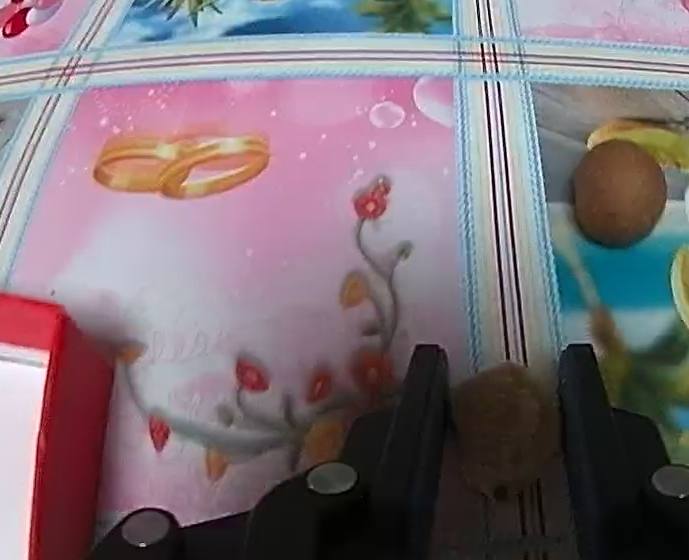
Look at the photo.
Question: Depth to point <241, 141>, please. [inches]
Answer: I'd say 6.7in.

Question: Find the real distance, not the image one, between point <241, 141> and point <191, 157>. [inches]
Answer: About 0.6in apart.

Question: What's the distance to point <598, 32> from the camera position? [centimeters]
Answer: Close to 18.2cm.

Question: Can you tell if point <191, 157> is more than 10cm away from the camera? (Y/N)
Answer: Y.

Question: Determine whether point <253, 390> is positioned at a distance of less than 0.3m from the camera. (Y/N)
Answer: Y.

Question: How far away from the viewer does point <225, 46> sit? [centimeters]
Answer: Roughly 19.1cm.

